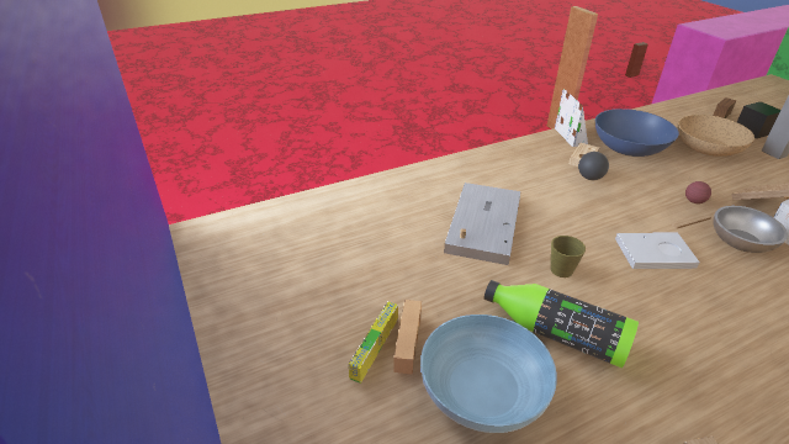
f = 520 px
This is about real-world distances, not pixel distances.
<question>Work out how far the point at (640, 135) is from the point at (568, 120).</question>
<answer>about 17.1 centimetres</answer>
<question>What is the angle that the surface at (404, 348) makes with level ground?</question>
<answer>about 0°</answer>
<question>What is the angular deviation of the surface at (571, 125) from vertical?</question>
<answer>about 1°</answer>
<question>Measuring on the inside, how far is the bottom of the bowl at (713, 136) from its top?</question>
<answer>about 3.9 centimetres</answer>
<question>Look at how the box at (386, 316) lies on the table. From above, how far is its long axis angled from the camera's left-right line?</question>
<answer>about 66°</answer>
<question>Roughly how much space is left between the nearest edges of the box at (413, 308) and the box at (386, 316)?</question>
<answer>about 0.7 centimetres</answer>
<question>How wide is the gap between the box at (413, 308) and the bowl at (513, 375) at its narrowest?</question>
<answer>about 1.1 centimetres</answer>
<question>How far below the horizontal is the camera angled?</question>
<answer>about 37°</answer>
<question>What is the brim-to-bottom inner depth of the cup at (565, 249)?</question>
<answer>about 4.8 centimetres</answer>
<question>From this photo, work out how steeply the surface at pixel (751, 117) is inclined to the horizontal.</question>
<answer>about 89°</answer>
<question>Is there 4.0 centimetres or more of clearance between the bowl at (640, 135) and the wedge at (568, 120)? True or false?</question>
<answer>false</answer>
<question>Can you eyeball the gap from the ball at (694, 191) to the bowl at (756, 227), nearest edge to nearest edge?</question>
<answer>about 4.6 centimetres</answer>
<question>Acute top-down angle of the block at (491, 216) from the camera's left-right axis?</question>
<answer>about 74°</answer>
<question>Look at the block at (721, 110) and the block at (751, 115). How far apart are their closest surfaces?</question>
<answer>about 3.9 centimetres</answer>
